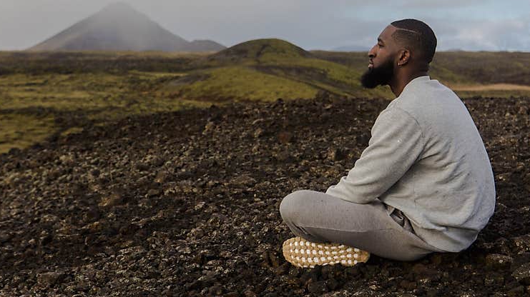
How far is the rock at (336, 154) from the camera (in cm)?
838.3
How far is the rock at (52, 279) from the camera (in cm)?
539.1
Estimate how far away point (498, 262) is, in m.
4.141
